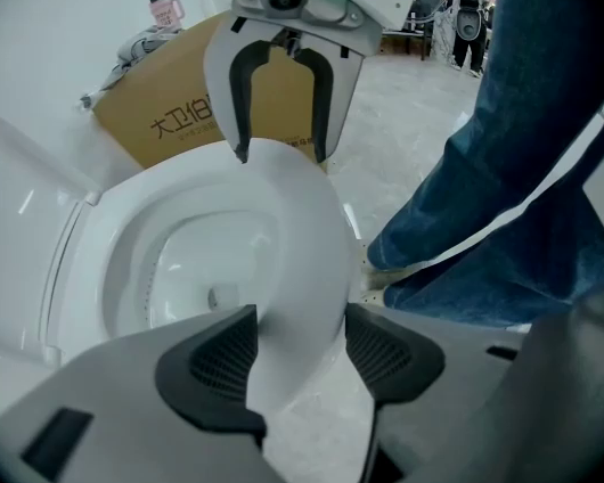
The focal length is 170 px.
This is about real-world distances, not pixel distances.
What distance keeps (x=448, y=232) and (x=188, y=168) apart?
1.386ft

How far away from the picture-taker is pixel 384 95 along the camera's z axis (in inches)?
38.19

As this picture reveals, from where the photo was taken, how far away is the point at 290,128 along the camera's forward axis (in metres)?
0.504

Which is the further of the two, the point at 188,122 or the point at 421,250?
the point at 188,122

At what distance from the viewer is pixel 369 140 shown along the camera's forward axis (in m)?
0.775

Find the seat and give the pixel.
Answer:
(303,232)

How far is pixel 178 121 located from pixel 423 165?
102.1 centimetres

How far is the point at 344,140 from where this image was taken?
2.612 ft

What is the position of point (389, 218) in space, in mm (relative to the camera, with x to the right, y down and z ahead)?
(326, -83, 600)

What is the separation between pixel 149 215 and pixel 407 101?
5.147 feet

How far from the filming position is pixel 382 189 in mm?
650

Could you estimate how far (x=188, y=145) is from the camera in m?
0.508

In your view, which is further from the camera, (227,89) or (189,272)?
(189,272)

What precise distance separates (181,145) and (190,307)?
0.562 m

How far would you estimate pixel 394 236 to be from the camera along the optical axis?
1.233 feet

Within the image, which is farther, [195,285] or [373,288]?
[373,288]

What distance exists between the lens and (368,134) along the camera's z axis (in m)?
0.795

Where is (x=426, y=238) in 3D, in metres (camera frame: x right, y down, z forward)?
(0.240, -0.001, 0.291)
